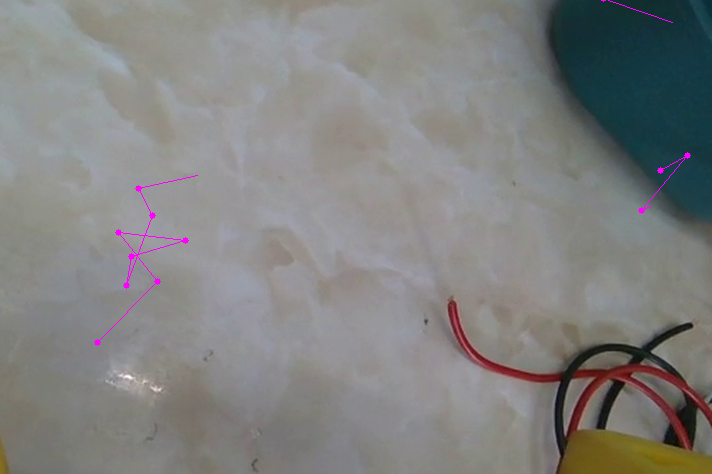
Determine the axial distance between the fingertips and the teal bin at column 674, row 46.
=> 5.5 inches.
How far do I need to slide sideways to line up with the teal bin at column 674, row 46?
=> Right by 5.5 inches.
